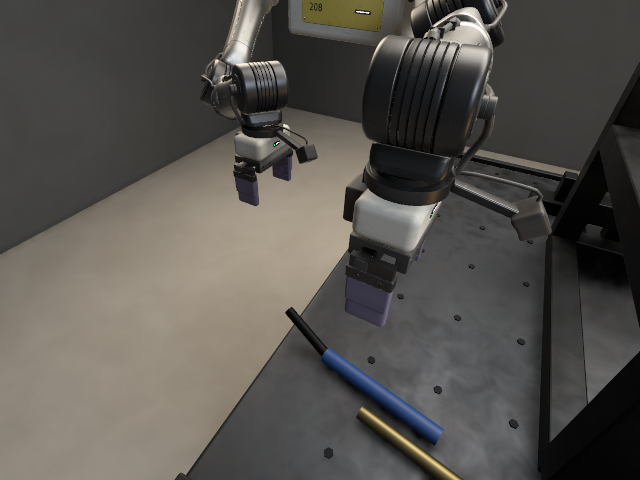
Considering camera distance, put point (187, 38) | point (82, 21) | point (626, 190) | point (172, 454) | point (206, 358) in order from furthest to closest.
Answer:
point (187, 38)
point (82, 21)
point (206, 358)
point (172, 454)
point (626, 190)

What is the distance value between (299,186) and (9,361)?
199.3 centimetres

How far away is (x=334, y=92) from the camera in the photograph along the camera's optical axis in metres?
3.919

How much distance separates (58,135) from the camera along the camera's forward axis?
2.230 metres

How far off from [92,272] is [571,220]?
223.9 centimetres

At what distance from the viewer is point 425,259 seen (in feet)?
3.141

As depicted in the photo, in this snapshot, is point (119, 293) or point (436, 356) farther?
point (119, 293)

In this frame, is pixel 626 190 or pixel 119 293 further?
pixel 119 293

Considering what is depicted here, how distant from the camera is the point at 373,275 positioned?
11.59 inches

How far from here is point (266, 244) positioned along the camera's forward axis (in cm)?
231.1

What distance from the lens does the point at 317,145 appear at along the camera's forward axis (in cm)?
348.9

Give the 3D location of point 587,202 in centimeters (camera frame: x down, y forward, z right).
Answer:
(-9.3, 90.8, 66.2)

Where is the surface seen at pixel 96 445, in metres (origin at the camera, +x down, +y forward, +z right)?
(0.763, 1.362, -0.830)

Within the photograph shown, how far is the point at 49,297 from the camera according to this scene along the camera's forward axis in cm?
190.8

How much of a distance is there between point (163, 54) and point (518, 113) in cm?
296.8

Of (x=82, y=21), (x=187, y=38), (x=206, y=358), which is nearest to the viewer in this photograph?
(x=206, y=358)

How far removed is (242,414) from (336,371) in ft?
0.588

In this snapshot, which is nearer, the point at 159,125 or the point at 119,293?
the point at 119,293

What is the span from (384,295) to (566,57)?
3.521 m

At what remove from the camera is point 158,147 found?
2931mm

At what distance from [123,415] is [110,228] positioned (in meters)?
1.337

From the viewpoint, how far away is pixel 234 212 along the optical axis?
2571mm

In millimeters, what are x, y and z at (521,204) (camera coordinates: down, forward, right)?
(-28, 286, 157)
